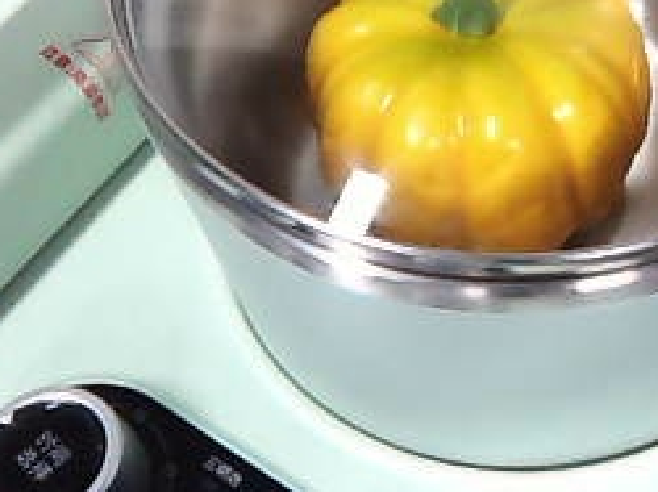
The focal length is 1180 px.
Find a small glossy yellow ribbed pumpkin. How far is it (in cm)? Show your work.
Position in the image: (482, 80)
Opposite edges: (309, 77), (647, 114)
Size in pixels = sqrt((647 - 309)^2 + (114 - 77)^2) = 340 px
Actual size: about 7.8 cm
Depth = focal length * actual size / size in pixels = 1180 * 7.8 / 340 = 27.1 cm
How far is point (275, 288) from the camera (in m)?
0.223
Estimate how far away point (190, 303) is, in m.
0.292
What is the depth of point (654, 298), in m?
0.200
